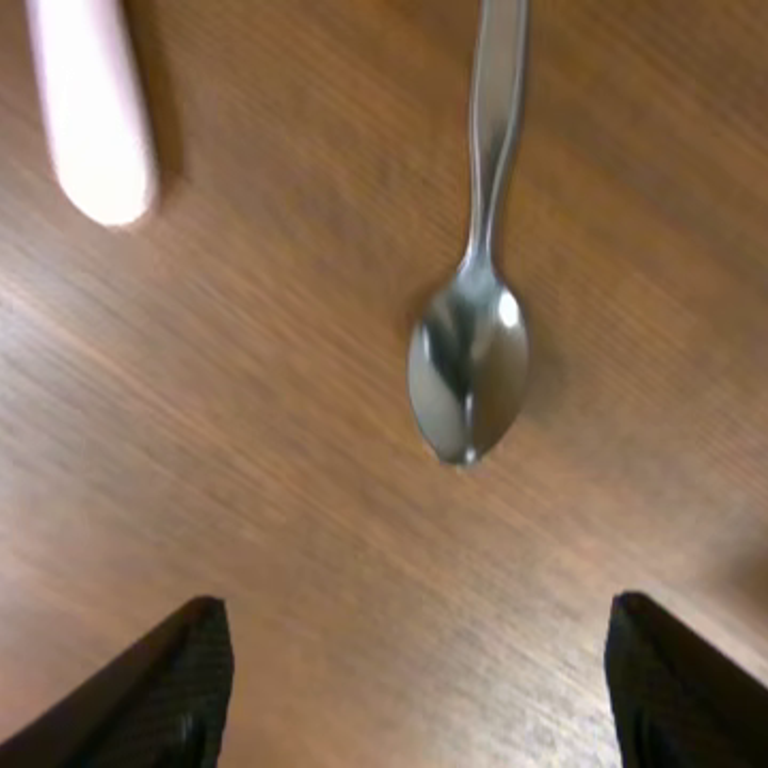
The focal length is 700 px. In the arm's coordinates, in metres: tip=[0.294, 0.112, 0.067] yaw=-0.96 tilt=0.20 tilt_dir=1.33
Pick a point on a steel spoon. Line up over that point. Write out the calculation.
Steel spoon: at (468, 348)
Spot straight below the gripper: (461, 442)
Gap right in the image: about 0.001 m
Gap up in the image: about 0.022 m
Image right, in the arm's axes = (cos(yaw), sin(yaw)) = (cos(-0.96), sin(-0.96)) = (0.574, -0.819)
Image up, in the arm's axes = (-sin(yaw), cos(yaw)) = (0.819, 0.574)
Move = gap right * image right + gap up * image up = 0.001 * (0.574, -0.819) + 0.022 * (0.819, 0.574) = (0.019, 0.012) m
New position = tip + move = (0.294, 0.112) + (0.019, 0.012) = (0.313, 0.124) m
Length of the move = sqrt(0.019^2 + 0.012^2) = 0.022 m
Lined up to begin with (within 0.02 m)? 0.022 >= 0.02, so no
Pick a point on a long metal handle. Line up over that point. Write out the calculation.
Long metal handle: at (500, 52)
Spot straight below the gripper: (461, 442)
Gap right in the image: about 0.005 m
Gap up in the image: about 0.084 m
Image right, in the arm's axes = (cos(yaw), sin(yaw)) = (cos(-0.96), sin(-0.96)) = (0.574, -0.819)
Image up, in the arm's axes = (-sin(yaw), cos(yaw)) = (0.819, 0.574)
Move = gap right * image right + gap up * image up = 0.005 * (0.574, -0.819) + 0.084 * (0.819, 0.574) = (0.072, 0.044) m
New position = tip + move = (0.294, 0.112) + (0.072, 0.044) = (0.366, 0.156) m
Length of the move = sqrt(0.072^2 + 0.044^2) = 0.084 m
Lined up to begin with (within 0.02 m)? 0.084 >= 0.02, so no
